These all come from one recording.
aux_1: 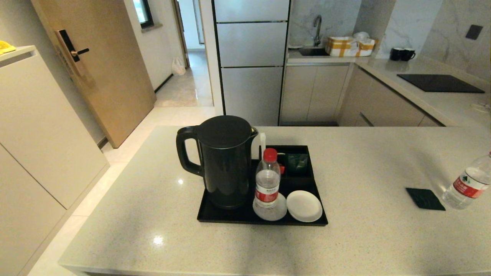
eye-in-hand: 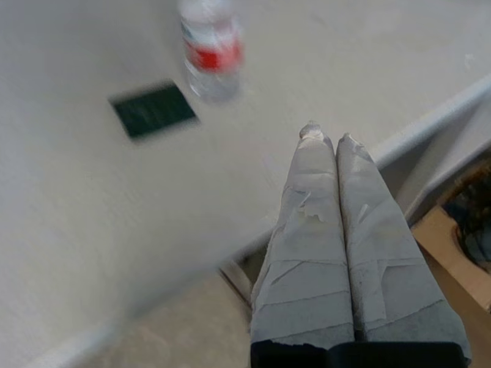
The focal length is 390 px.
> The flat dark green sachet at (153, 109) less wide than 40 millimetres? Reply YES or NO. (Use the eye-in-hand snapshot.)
NO
